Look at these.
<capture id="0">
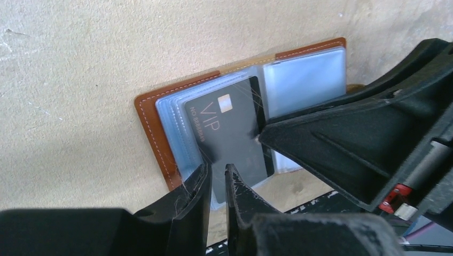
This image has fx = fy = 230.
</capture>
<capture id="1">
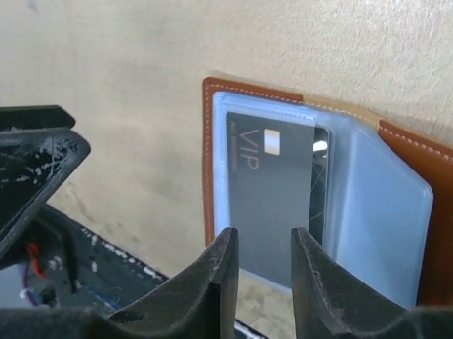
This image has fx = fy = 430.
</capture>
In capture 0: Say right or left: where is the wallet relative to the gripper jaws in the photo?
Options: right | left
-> right
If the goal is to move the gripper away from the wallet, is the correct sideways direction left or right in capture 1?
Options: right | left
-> left
